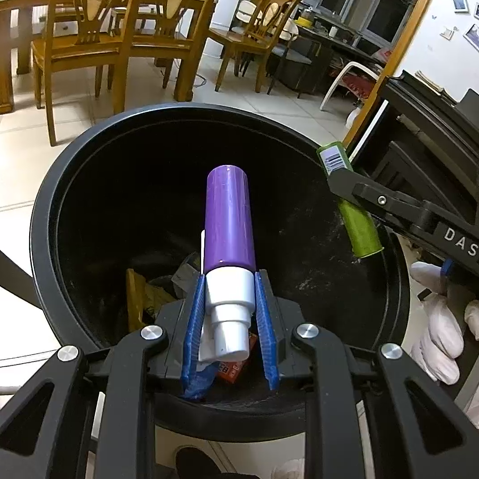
Before the grasp: does the purple bottle @ 229,217 fit within a 4.6 cm grip aperture? Write 1 for yes and 0 for no.
1
Estimate the distance that separates the purple bottle @ 229,217 and the bin @ 56,227. [centimeters] No need to be exact. Tell me briefly.
Estimated: 10 cm.
